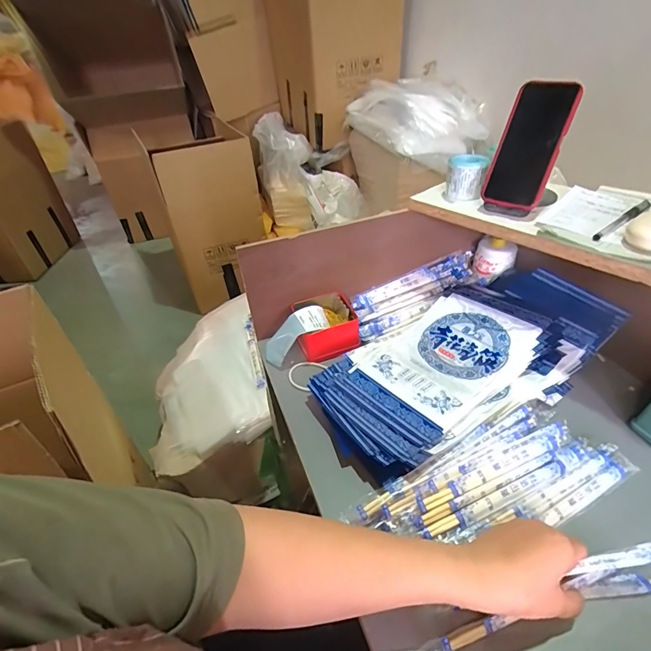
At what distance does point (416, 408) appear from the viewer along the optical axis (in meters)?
0.491

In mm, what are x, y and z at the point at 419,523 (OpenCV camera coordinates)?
(96, 202, 397)

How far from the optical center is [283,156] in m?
1.624

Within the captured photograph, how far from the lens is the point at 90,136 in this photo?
5.822ft

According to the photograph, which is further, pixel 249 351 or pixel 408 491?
pixel 249 351

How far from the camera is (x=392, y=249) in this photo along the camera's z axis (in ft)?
2.312

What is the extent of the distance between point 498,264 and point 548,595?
532 millimetres

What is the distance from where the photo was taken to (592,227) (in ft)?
1.701

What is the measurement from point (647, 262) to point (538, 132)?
0.227m

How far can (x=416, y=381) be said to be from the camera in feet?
1.711

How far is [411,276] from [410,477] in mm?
399

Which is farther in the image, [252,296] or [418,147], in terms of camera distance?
[418,147]

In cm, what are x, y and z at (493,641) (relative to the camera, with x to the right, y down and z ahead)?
(14.8, 27.9, 34.3)

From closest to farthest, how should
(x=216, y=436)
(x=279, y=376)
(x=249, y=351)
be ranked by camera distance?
(x=279, y=376)
(x=216, y=436)
(x=249, y=351)

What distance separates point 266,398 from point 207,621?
56.3 centimetres

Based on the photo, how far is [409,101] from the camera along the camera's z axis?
1.185 meters

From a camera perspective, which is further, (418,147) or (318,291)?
(418,147)

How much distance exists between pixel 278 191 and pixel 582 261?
142.8cm

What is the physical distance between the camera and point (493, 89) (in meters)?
1.162

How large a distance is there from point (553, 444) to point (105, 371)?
1.631 metres

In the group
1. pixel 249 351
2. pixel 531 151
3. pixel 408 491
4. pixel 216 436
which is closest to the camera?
pixel 408 491

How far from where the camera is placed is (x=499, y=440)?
0.454m

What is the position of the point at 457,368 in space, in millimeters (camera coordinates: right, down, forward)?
(187, 61, 551)
